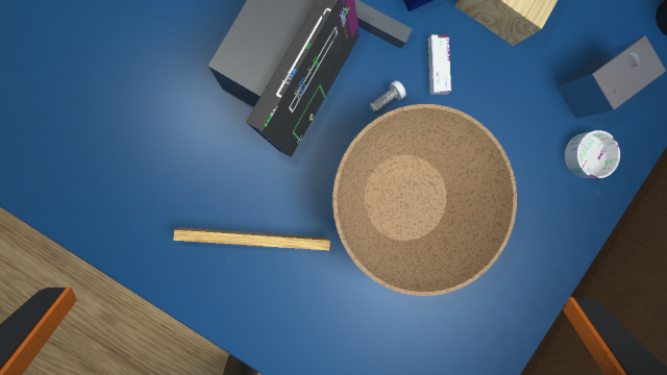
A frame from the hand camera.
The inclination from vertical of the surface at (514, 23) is 0°.
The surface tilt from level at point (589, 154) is 0°.
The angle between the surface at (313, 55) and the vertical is 19°.
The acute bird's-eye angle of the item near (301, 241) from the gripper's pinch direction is 4°.
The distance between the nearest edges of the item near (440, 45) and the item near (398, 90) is 31 mm.
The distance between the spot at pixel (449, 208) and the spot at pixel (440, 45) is 170 mm.
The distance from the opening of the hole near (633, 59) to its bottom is 4 mm.
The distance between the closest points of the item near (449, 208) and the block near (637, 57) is 132 mm.
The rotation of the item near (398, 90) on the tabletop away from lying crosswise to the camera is 35°.
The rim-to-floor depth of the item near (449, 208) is 60 mm.
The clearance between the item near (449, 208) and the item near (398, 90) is 36 mm.
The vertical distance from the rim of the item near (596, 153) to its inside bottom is 15 mm.
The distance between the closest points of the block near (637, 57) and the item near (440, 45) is 129 mm.
